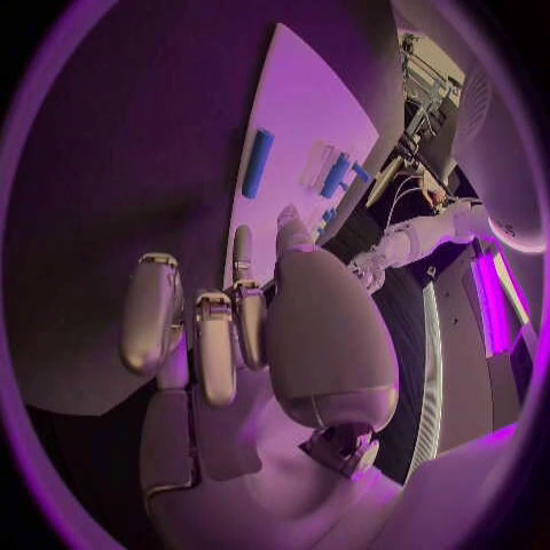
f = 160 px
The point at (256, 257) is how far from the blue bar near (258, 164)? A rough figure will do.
16 cm

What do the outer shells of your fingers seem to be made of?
They seem to be made of smooth, hard plastic or metal.

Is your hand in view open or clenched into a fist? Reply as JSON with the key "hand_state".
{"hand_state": "open"}

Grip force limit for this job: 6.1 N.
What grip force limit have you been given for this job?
The grip force limit for this job is 6.1 N.

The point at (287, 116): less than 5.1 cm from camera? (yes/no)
No

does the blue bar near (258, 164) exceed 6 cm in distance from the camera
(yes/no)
Yes

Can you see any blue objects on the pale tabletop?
Yes, there are blue objects on the pale tabletop.

